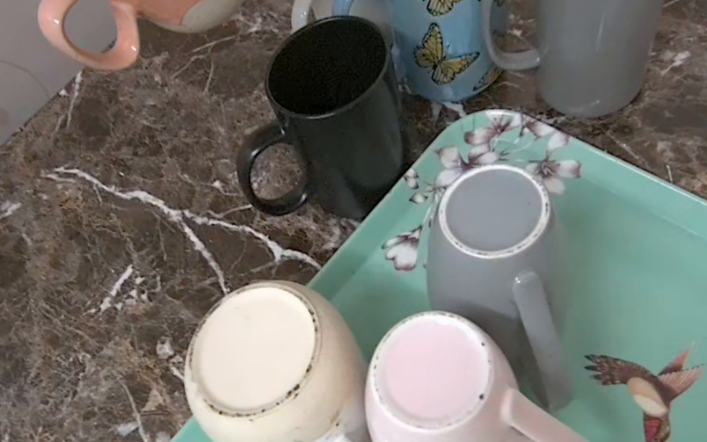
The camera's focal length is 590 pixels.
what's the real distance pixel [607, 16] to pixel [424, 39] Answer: I'd say 11.9 cm.
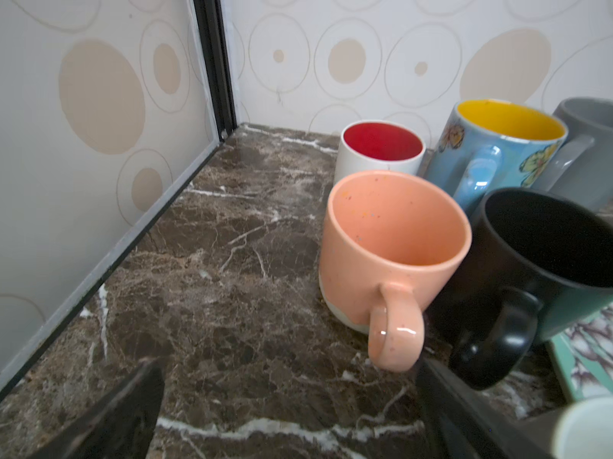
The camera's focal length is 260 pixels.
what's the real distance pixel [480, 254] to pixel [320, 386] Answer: I'd say 13.4 cm.
